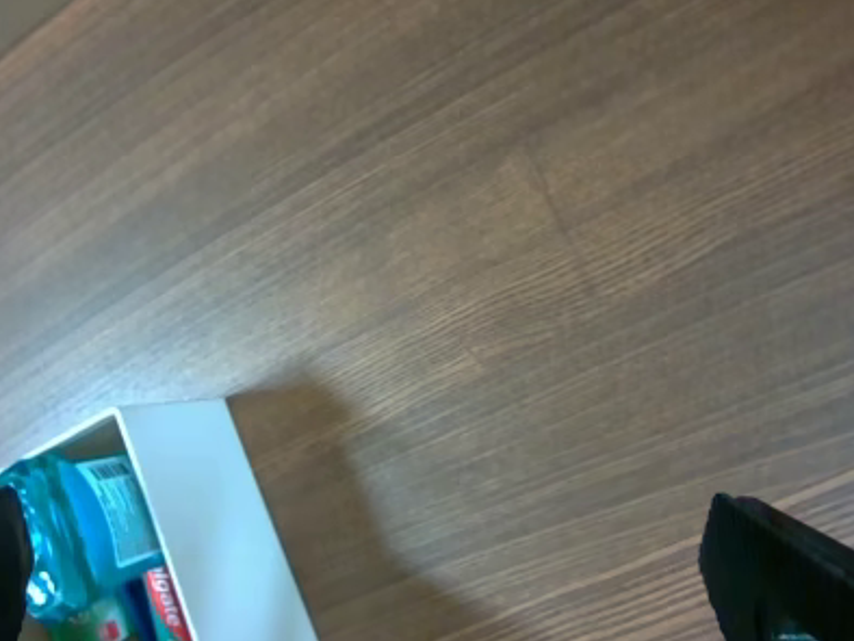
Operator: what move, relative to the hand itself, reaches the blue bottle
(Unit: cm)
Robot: 14.2 cm left, then 19.1 cm down, then 18.2 cm forward.
